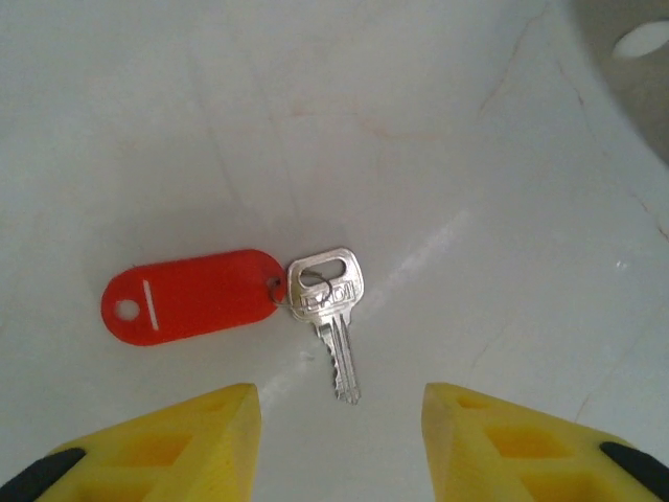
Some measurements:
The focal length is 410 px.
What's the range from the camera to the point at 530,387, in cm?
16.5
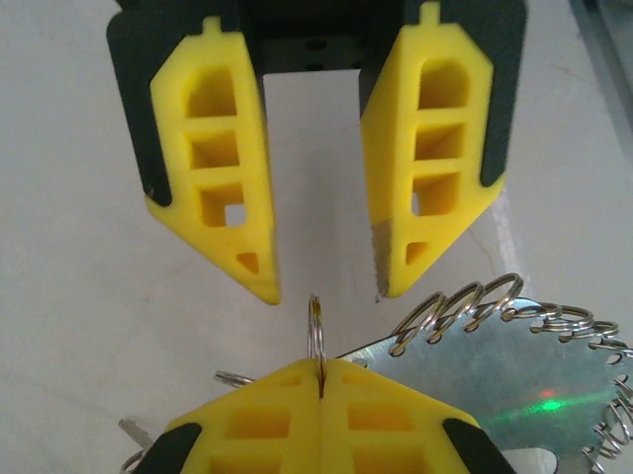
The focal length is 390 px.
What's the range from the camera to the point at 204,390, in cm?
18.2
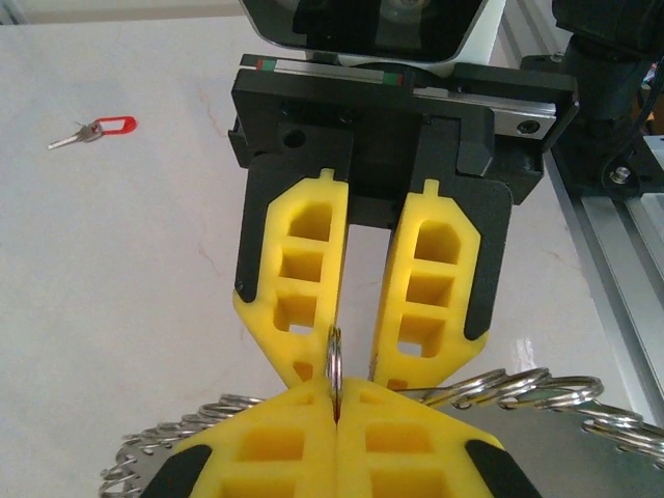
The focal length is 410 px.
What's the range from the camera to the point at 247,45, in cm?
50.5
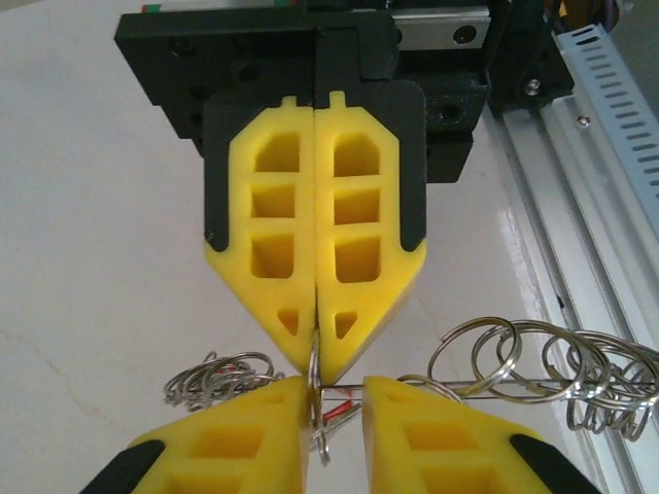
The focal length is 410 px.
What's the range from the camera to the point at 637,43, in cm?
36.0
